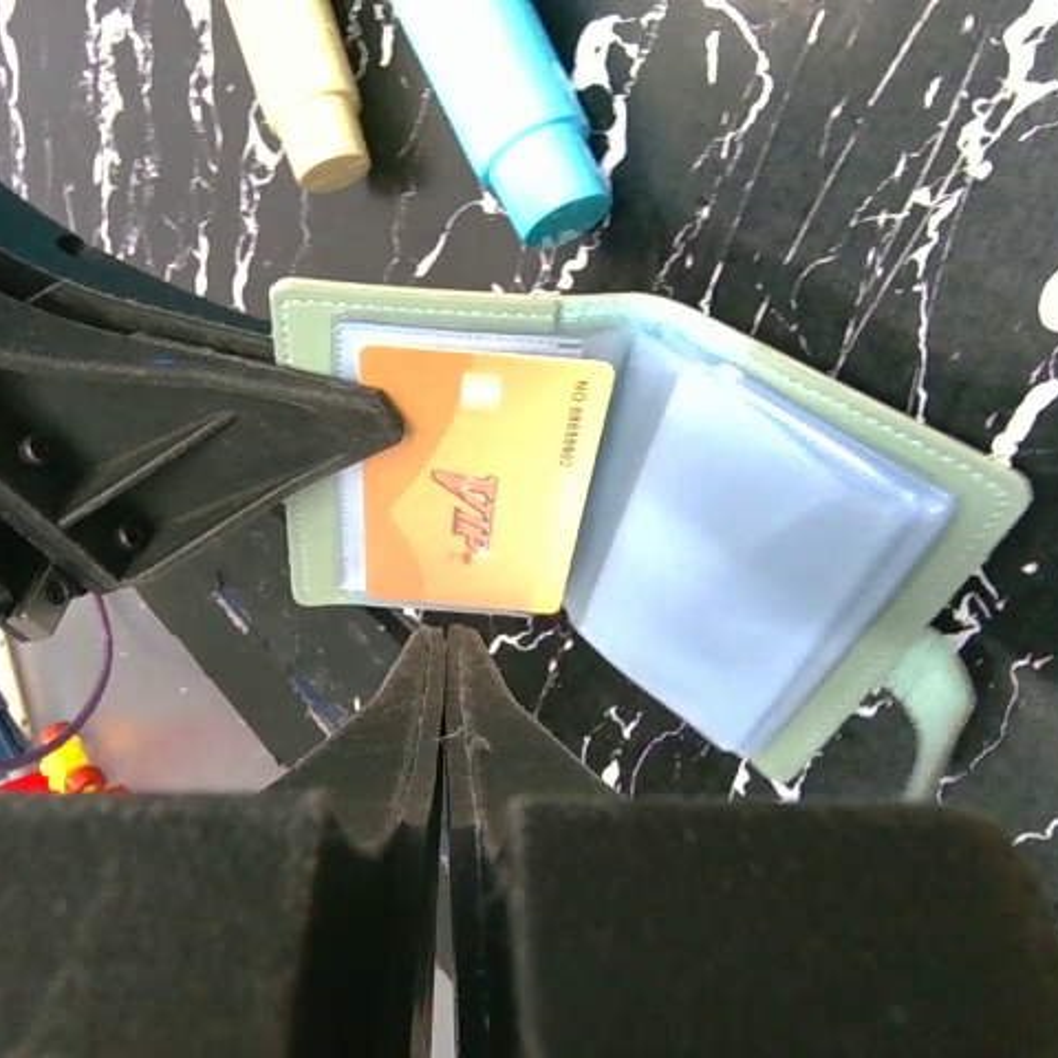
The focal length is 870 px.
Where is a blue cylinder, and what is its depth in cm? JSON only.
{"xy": [486, 54], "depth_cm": 21.4}
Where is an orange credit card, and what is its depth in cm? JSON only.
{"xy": [477, 501], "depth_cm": 20.3}
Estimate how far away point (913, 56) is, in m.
0.17
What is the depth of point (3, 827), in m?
0.03
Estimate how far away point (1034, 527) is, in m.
0.17
